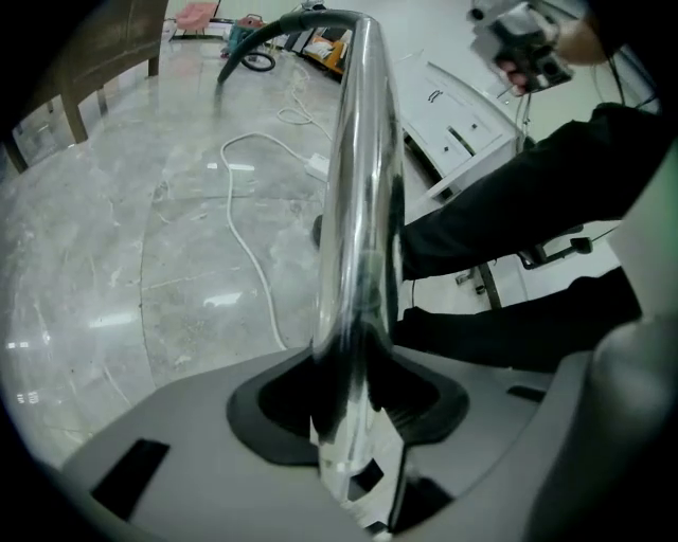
> Camera-to-point at (x=316, y=160) range?
About 44.1cm
> Along the viewing direction, how far away is the point at (x=296, y=245)?
About 34.2cm
> Which of the point at (x=309, y=323) and the point at (x=434, y=308) is at the front, depth-wise?
The point at (x=309, y=323)
> From the camera, how far is the point at (x=199, y=227)?
About 24.0cm
> Please report the distance between the lens and the point at (x=426, y=170).
About 135.4cm
> I'd like the distance from the camera to the point at (x=248, y=283).
About 26.3cm
> Please give distance of the point at (x=296, y=245) from the point at (x=199, y=227).
About 19.9cm
